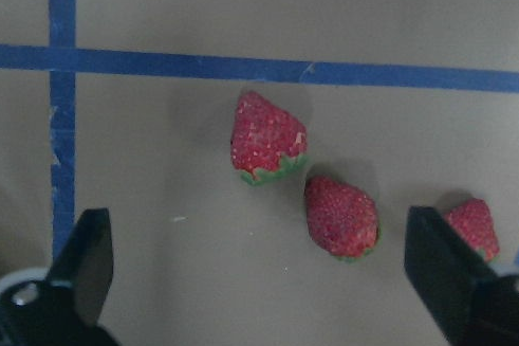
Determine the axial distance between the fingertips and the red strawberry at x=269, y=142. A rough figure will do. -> ~3 cm
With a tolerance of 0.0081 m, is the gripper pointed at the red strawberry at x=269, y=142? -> no
